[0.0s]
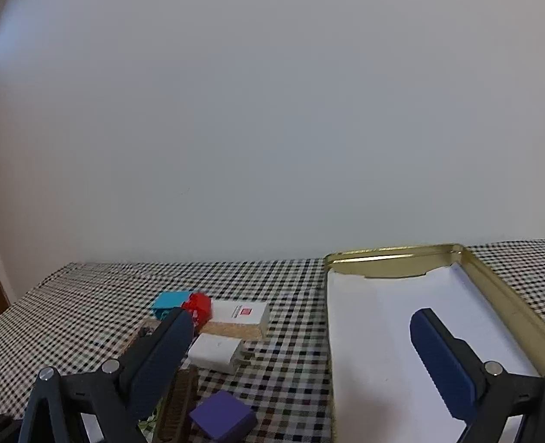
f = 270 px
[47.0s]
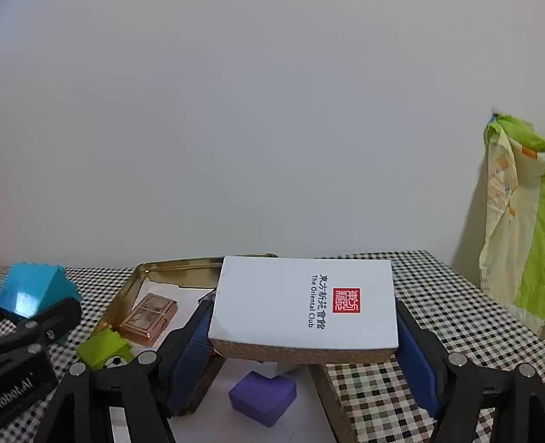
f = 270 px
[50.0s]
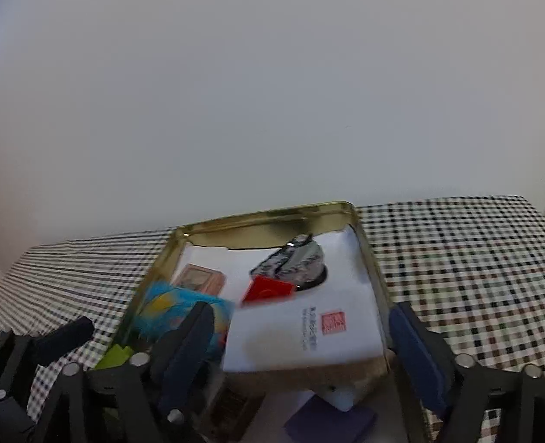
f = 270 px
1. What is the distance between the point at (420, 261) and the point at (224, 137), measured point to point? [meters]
I get 0.271 metres.
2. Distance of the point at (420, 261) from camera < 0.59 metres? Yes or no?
Yes
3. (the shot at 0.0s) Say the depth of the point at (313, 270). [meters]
Around 0.414 metres.
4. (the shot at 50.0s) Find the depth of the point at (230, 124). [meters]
The depth is 0.313 metres.
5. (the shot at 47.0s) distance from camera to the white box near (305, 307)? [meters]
About 0.095 metres.
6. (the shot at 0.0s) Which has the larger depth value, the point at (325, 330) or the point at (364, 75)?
The point at (364, 75).
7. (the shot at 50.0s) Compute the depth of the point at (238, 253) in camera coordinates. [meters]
Approximately 0.297 metres.
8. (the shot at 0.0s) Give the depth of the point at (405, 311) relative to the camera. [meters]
Close to 0.273 metres.
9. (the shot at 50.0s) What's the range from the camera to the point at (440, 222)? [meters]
It's roughly 0.280 metres from the lens.
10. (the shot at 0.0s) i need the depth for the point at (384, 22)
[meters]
Maybe 0.290 metres.
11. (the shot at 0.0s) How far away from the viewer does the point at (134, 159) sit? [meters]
Maybe 0.445 metres.
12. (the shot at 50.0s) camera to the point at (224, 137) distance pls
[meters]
Approximately 0.324 metres.
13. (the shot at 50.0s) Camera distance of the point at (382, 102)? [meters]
Somewhere near 0.271 metres.
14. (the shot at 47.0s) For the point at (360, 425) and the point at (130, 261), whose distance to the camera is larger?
The point at (130, 261) is further away.
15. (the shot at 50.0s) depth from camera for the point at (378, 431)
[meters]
0.113 metres from the camera.
